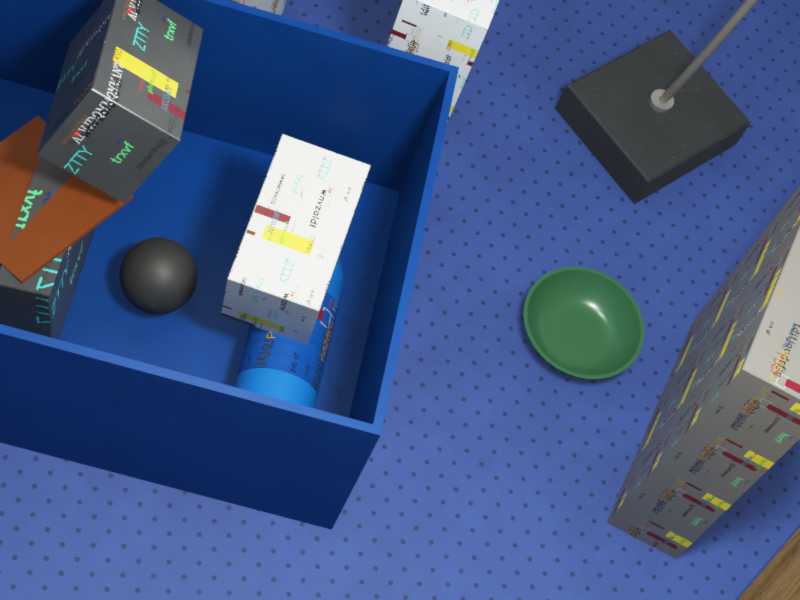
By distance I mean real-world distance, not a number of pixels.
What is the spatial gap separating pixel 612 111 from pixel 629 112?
0.01 meters

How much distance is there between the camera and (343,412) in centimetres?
132.1

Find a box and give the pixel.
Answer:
[122,95]

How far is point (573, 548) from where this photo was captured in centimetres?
131.3

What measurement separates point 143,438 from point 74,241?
145mm

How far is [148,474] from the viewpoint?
4.118 feet

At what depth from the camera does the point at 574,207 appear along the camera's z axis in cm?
145.7

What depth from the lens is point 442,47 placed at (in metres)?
1.30

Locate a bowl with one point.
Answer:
(583, 323)

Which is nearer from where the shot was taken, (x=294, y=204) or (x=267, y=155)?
(x=294, y=204)

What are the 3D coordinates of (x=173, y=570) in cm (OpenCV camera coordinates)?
(-15.7, 18.8, 123.9)

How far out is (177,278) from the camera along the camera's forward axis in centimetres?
128.6

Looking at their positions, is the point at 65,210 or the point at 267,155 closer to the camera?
the point at 65,210

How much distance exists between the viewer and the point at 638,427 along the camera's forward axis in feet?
4.50

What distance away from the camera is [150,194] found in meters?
1.37

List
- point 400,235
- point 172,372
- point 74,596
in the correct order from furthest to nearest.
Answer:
1. point 400,235
2. point 74,596
3. point 172,372

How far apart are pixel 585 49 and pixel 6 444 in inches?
23.97

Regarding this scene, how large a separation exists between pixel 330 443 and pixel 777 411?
0.937 feet

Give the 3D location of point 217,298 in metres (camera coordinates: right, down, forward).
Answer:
(-0.137, -0.001, 1.343)
